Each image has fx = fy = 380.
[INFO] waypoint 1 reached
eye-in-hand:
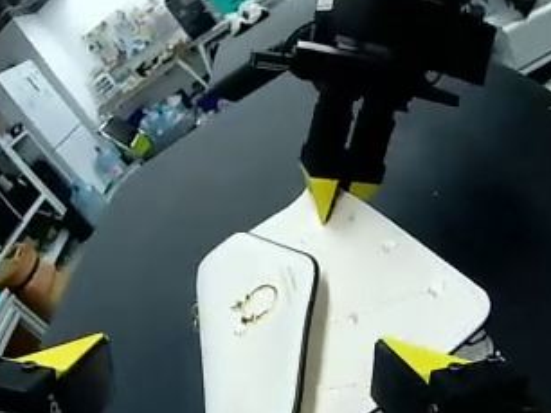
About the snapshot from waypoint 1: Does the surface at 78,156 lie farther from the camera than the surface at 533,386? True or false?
true

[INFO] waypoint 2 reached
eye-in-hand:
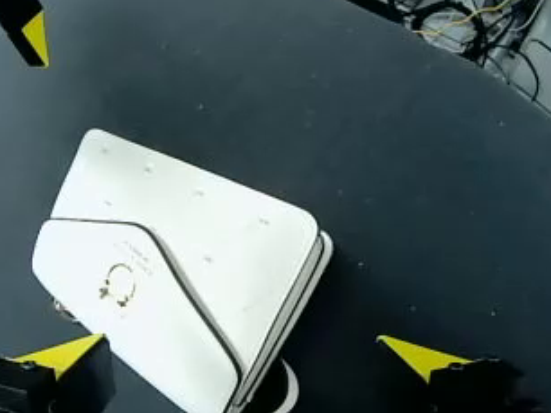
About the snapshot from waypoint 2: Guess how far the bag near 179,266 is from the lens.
8.6 inches

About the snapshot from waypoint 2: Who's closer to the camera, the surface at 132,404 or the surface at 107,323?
the surface at 107,323

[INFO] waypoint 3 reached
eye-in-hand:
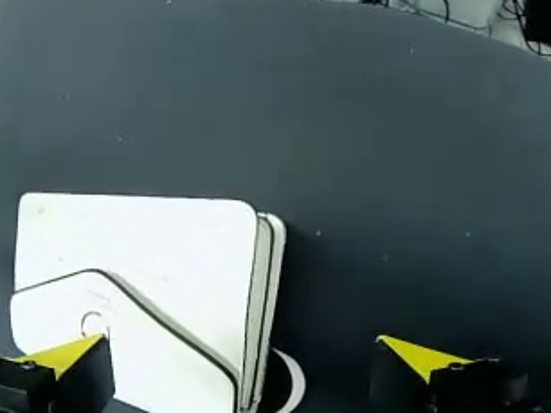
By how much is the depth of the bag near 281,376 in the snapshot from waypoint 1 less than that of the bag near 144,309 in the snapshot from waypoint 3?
2.1 inches

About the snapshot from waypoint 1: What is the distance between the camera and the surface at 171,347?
12.0 inches

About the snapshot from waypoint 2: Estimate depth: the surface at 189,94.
12.4 inches

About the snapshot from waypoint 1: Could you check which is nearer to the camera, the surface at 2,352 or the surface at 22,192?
the surface at 2,352

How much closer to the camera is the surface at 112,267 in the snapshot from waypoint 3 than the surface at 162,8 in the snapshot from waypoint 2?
5.3 inches

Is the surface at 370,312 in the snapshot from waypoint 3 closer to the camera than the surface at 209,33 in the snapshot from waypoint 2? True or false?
true

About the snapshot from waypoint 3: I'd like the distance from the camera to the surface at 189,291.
7.9 inches

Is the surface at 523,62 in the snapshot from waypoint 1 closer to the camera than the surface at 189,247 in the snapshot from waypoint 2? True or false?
false

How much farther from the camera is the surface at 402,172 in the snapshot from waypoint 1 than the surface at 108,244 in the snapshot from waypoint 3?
3.8 inches

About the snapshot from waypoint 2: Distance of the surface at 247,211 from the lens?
8.3 inches

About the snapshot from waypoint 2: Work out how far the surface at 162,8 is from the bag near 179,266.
11.2 inches

